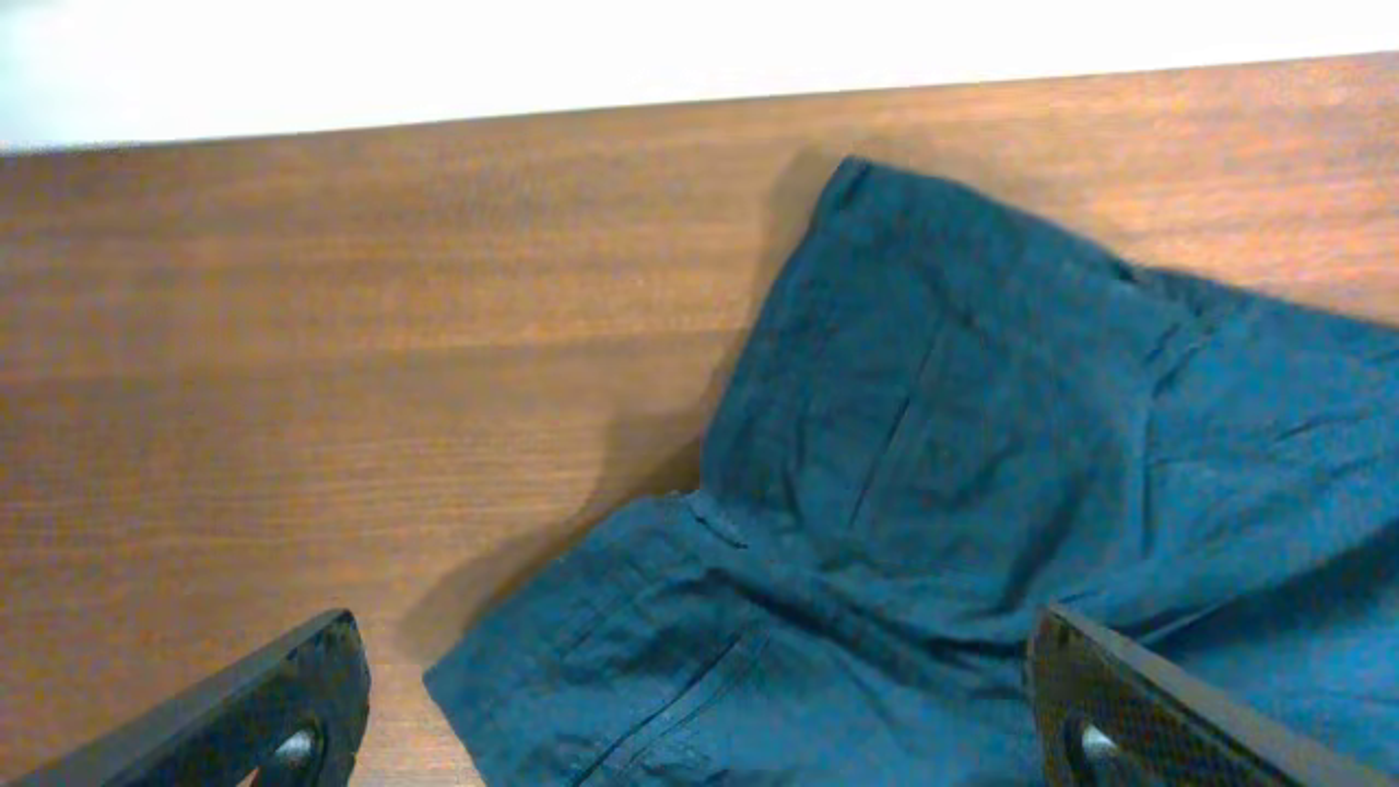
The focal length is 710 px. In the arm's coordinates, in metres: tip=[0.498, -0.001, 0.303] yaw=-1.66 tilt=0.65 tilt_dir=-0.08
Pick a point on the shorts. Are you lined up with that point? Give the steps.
Shorts: at (1032, 423)
Spot straight below the gripper: (701, 561)
Error right in the image ≈ 0.187 m
Error up in the image ≈ 0.079 m
Image right, in the arm's axes = (cos(yaw), sin(yaw)) = (cos(-1.66), sin(-1.66)) = (-0.089, -0.996)
Image up, in the arm's axes = (-sin(yaw), cos(yaw)) = (0.996, -0.089)
Move = error right × image right + error up × image up = 0.187 × (-0.089, -0.996) + 0.079 × (0.996, -0.089) = (0.062, -0.193) m
Goal = tip + move = (0.498, -0.001) + (0.062, -0.193) = (0.560, -0.194) m
Distance to move = √(0.062² + (-0.193)²) = 0.203 m
Lined up (within 0.02 m)? 0.203 ≥ 0.02, so no
